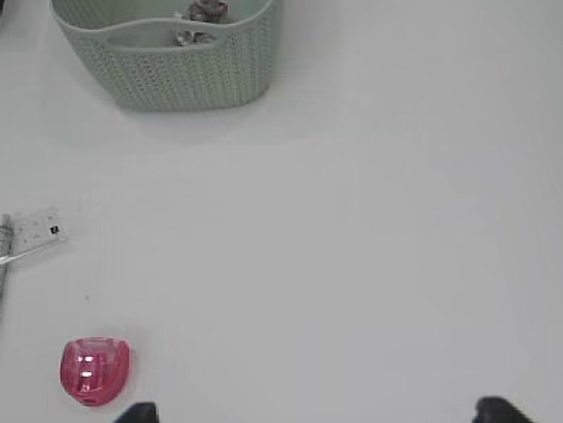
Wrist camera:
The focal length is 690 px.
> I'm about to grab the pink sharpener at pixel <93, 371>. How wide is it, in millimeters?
40 millimeters
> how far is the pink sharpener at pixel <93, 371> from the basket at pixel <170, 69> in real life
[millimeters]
205 millimeters
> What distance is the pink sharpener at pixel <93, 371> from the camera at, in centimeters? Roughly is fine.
41 centimeters
